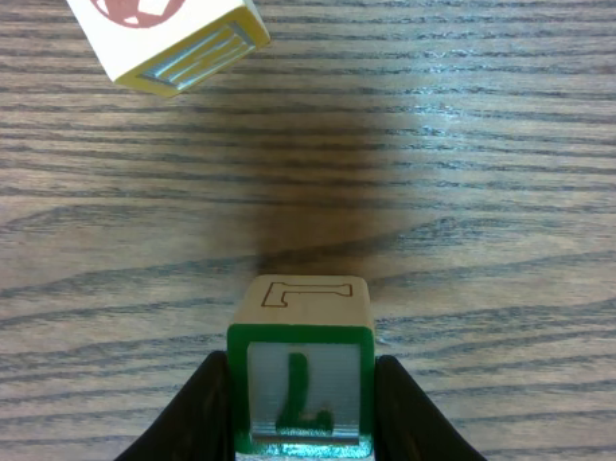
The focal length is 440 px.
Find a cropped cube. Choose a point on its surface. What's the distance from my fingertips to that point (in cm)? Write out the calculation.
Where the fingertips would meet: at (315, 377), depth ≈ 9.5 cm
Cropped cube: at (300, 332), depth ≈ 8.2 cm
Forward = object depth - fingertip depth = 8.2 - 9.5 = -1.3 cm
Right of the fingertips ≈ -0.3 cm
Down from the fingertips ≈ -1.3 cm
Straight-line distance = √(forward² + right² + down²) = √((-1.3)² + (-0.3)² + (-1.3)²) = 1.9 cm
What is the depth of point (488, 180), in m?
0.110
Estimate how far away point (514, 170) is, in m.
0.109
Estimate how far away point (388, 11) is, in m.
0.105
